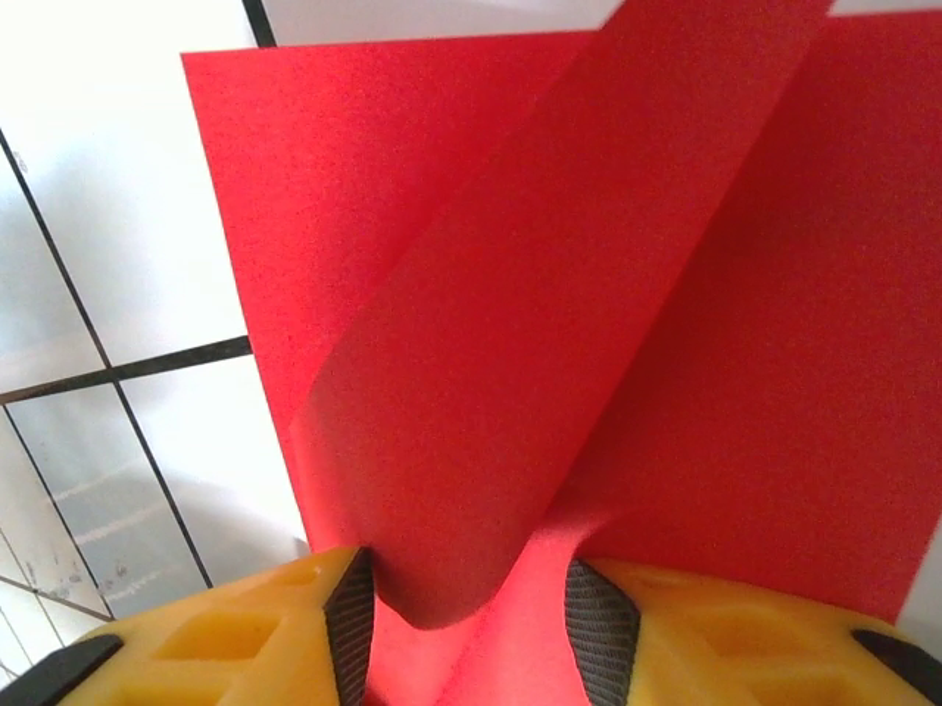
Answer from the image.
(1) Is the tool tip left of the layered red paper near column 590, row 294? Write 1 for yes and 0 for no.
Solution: 1
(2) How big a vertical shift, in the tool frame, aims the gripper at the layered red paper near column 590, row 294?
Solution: 5.0 cm up
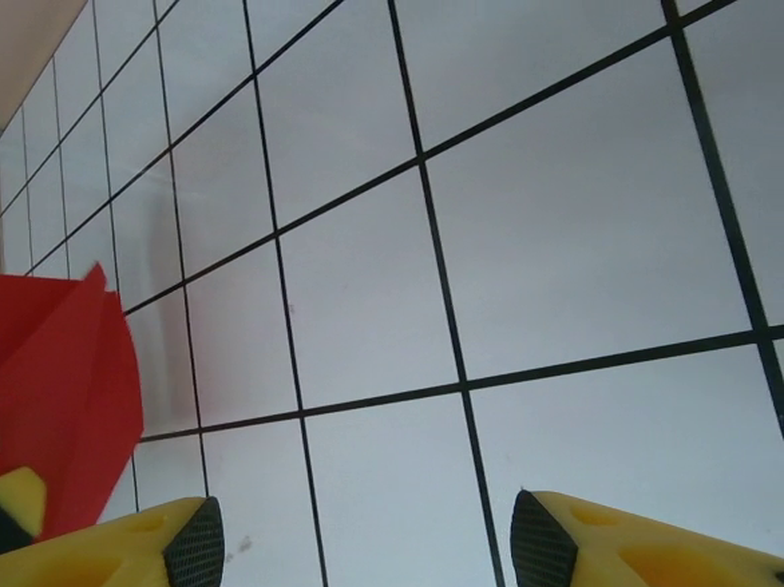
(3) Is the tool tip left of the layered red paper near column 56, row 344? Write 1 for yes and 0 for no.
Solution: 0
